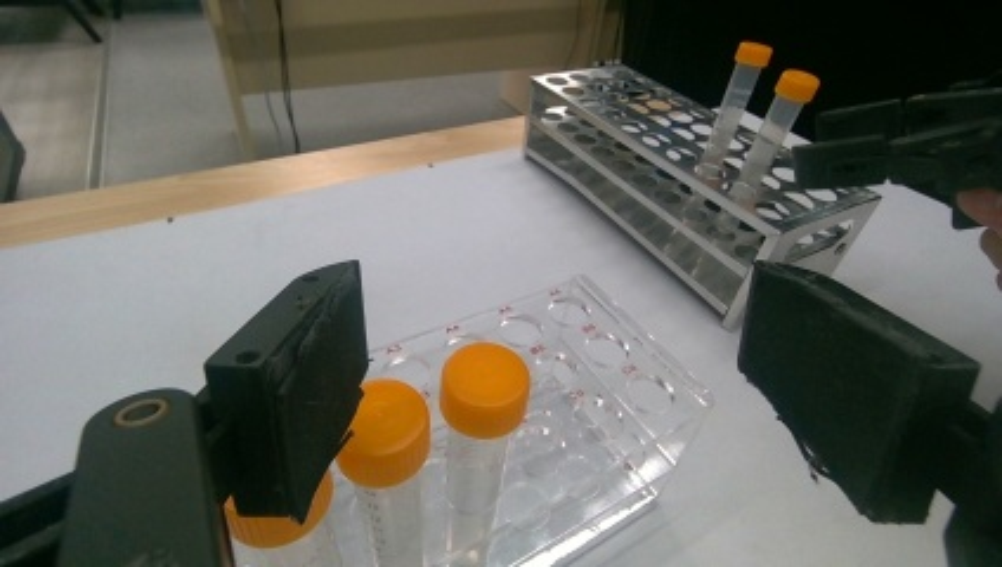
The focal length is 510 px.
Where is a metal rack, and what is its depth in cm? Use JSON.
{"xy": [674, 166], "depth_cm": 31.3}
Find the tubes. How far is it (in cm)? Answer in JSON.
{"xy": [485, 390], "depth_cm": 11.3}
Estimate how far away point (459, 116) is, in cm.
222.0
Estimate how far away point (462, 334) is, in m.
0.195
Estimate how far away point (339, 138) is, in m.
1.969
